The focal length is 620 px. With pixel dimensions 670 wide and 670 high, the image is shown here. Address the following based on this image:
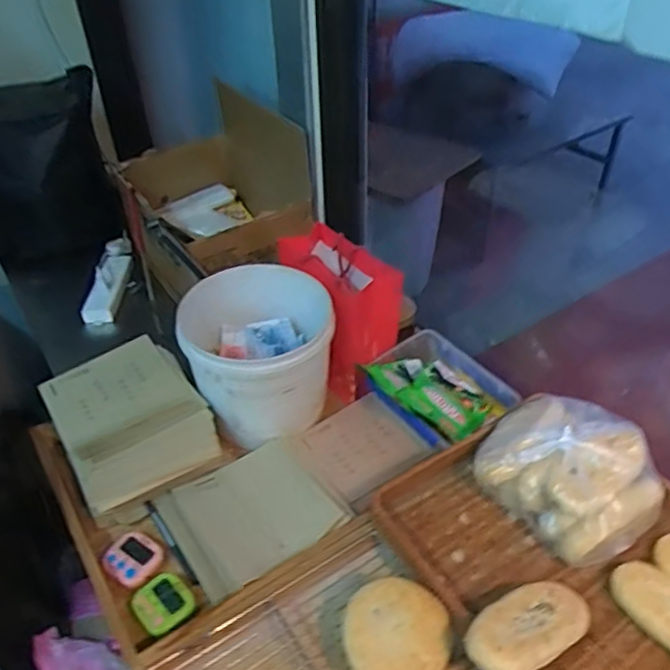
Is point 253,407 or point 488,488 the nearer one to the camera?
point 488,488

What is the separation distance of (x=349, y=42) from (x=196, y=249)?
1.429 feet

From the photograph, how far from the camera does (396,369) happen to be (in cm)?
98.0

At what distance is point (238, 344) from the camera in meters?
0.994

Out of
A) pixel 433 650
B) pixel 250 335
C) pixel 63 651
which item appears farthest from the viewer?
pixel 63 651

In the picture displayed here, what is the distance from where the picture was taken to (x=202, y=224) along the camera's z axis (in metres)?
1.364

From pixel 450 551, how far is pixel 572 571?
13.6 centimetres

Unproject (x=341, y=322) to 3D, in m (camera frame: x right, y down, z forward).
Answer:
(0.009, -0.018, 0.900)

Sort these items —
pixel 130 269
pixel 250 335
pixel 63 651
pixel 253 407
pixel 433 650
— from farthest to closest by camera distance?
1. pixel 130 269
2. pixel 63 651
3. pixel 250 335
4. pixel 253 407
5. pixel 433 650

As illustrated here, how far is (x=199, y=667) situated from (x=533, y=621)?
1.139 ft

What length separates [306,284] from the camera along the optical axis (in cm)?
95.9

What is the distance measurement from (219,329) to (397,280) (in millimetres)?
302

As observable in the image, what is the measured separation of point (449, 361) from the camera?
3.330 ft

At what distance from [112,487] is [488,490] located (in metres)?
0.480

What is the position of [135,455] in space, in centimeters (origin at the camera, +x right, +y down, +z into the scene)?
(-26.9, 16.2, 83.1)

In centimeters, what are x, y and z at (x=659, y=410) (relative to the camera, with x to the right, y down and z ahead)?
(40.0, 9.4, 76.2)

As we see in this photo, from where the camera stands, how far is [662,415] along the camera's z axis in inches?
29.85

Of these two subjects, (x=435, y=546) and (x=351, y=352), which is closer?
(x=435, y=546)

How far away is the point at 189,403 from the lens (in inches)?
34.67

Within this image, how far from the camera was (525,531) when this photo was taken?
2.451 ft

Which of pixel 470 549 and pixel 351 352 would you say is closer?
pixel 470 549

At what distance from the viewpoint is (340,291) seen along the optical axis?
0.902 metres

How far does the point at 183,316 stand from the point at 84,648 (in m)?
0.670
